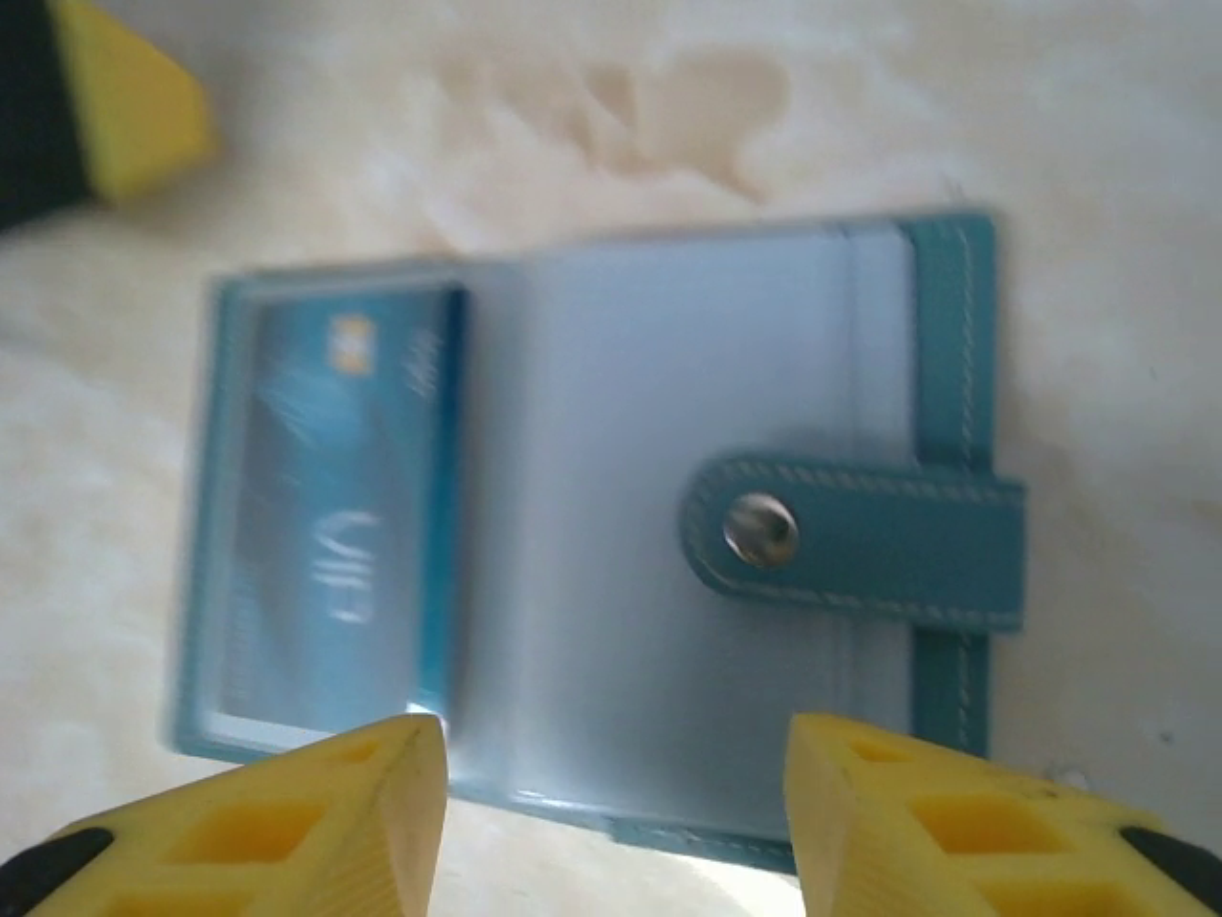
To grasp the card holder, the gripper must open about 4.1 inches.
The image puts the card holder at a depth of 5.2 inches.
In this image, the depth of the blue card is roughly 5.8 inches.
